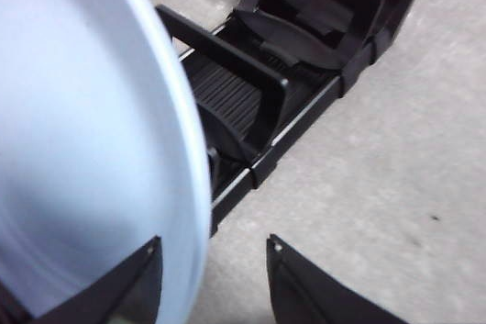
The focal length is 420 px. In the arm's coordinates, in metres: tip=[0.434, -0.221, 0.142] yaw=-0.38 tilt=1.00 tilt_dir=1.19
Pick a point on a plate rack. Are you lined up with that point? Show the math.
Plate rack: pixel (281, 83)
Where the gripper would land, going straight down: (214, 249)
Error right in the image ≈ 0.039 m
Error up in the image ≈ 0.119 m
Image right, in the arm's axes = (cos(yaw), sin(yaw)) = (cos(-0.38), sin(-0.38)) = (0.929, -0.371)
Image up, in the arm's axes = (-sin(yaw), cos(yaw)) = (0.371, 0.929)
Move = error right × image right + error up × image up = 0.039 × (0.929, -0.371) + 0.119 × (0.371, 0.929) = (0.080, 0.096) m
New position = tip + move = (0.434, -0.221) + (0.080, 0.096) = (0.514, -0.125) m
Distance to move = √(0.080² + 0.096²) = 0.125 m
Lined up (within 0.02 m)? 0.125 ≥ 0.02, so no
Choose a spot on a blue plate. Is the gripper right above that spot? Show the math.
Blue plate: pixel (34, 128)
Where the gripper would land, going straight down: (214, 249)
Error right in the image ≈ -0.080 m
Error up in the image ≈ 0.069 m
Image right, in the arm's axes = (cos(yaw), sin(yaw)) = (cos(-0.38), sin(-0.38)) = (0.929, -0.371)
Image up, in the arm's axes = (-sin(yaw), cos(yaw)) = (0.371, 0.929)
Move = error right × image right + error up × image up = -0.080 × (0.929, -0.371) + 0.069 × (0.371, 0.929) = (-0.049, 0.094) m
New position = tip + move = (0.434, -0.221) + (-0.049, 0.094) = (0.385, -0.127) m
Distance to move = √((-0.049)² + 0.094²) = 0.106 m
Lined up (within 0.02 m)? 0.106 ≥ 0.02, so no
